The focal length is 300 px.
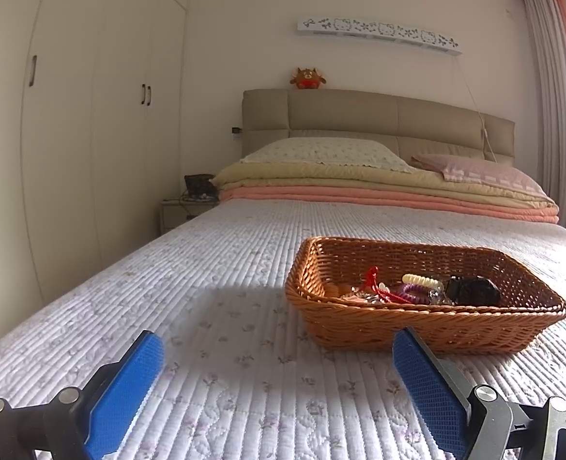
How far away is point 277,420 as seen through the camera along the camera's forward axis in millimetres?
168

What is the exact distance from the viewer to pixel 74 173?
3.278ft

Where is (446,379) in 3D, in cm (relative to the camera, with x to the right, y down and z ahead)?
(4.9, 4.4, 7.1)

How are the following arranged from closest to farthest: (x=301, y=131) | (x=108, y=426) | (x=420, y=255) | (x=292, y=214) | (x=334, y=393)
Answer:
(x=108, y=426) < (x=334, y=393) < (x=420, y=255) < (x=292, y=214) < (x=301, y=131)

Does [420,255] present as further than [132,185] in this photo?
No

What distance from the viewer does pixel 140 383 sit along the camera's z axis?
85 millimetres

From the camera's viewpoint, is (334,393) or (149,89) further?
(149,89)

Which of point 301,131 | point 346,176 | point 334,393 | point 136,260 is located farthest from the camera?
point 301,131

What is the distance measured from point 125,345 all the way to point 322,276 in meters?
0.241

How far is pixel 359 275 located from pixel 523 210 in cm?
129.7

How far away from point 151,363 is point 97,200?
53.05 inches

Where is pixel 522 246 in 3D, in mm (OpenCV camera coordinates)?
(663, 31, 628)

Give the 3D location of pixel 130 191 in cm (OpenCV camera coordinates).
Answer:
(-80.4, -21.1, 142.2)

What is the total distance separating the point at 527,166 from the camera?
1.673 meters

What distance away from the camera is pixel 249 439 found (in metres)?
0.151

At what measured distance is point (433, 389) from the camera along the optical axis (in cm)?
7.3

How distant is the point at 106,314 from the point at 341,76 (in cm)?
192.3

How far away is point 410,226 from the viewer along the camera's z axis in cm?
78.9

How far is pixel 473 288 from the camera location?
0.839 feet

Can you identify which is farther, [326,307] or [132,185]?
[132,185]

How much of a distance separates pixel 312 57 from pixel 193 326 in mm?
1938

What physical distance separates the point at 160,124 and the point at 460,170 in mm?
1680

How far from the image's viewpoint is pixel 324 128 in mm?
1687
